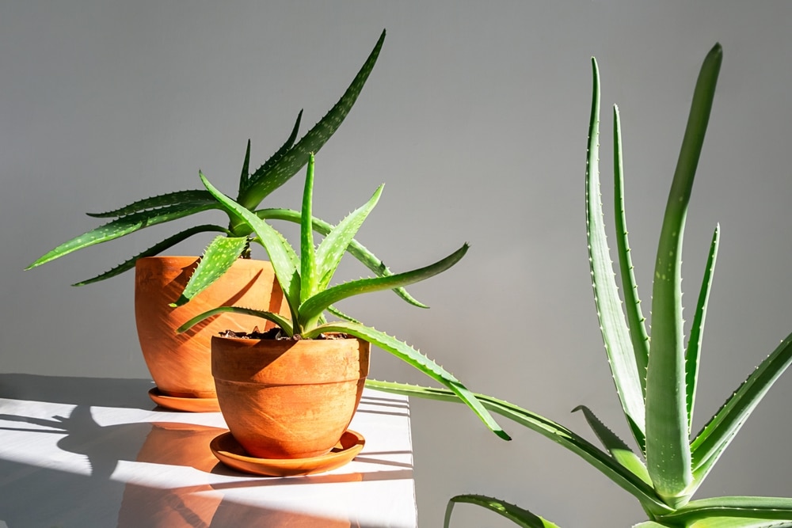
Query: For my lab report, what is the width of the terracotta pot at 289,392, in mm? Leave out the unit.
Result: 124
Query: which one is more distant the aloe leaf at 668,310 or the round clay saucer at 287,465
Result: round clay saucer
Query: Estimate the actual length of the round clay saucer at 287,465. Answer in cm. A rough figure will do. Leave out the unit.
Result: 13
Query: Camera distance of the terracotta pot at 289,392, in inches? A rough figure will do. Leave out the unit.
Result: 25
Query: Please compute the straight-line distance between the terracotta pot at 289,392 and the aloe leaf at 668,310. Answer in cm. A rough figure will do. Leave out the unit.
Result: 32
